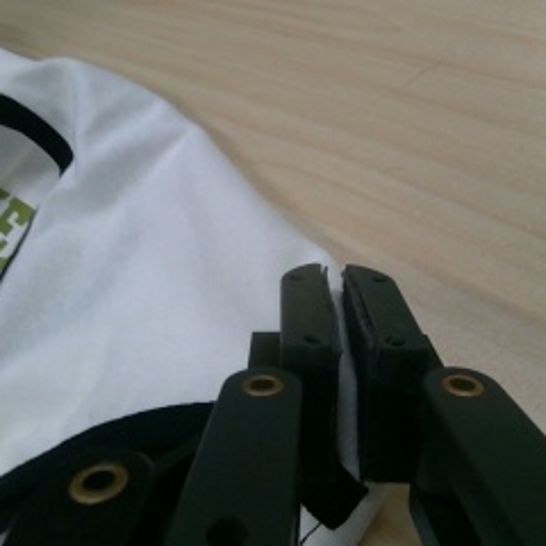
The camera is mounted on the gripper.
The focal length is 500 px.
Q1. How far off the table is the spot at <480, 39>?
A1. 0 mm

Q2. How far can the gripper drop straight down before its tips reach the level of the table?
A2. 20 mm

